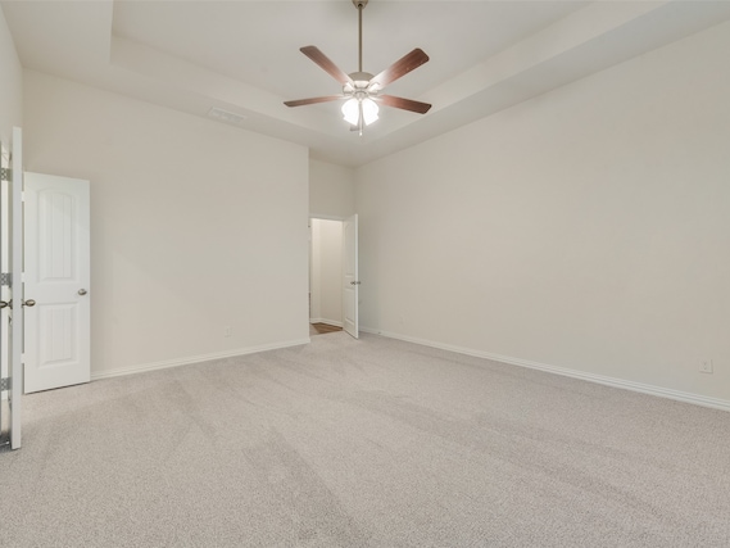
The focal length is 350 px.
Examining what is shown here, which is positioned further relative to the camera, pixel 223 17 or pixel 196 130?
pixel 196 130

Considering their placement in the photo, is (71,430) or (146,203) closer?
(71,430)

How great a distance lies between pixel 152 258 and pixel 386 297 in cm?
349

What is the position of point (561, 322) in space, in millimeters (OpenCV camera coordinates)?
(2127, 529, 3816)

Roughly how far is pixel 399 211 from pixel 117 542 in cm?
505

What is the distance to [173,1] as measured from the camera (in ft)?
9.55

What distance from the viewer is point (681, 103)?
3027mm

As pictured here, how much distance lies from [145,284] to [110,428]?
6.08 feet

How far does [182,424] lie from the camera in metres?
2.62

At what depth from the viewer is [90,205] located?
12.0 feet

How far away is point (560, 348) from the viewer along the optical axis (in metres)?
3.83

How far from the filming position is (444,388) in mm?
3405

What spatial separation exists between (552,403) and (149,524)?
2.92 m

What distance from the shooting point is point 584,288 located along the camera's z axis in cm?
363

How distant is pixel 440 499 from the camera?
1751mm

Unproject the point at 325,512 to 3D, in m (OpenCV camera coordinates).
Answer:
(-0.19, 1.12, 1.67)

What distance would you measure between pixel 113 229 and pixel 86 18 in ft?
6.23

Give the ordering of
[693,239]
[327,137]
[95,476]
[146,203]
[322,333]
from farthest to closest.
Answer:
[322,333] → [327,137] → [146,203] → [693,239] → [95,476]

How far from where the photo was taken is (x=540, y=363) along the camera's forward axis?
3989 mm

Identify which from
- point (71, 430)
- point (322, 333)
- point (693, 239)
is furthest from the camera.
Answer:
point (322, 333)

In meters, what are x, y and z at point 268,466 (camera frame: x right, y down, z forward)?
(-0.56, 1.12, 2.06)

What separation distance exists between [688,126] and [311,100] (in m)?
3.25

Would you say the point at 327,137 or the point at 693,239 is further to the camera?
the point at 327,137
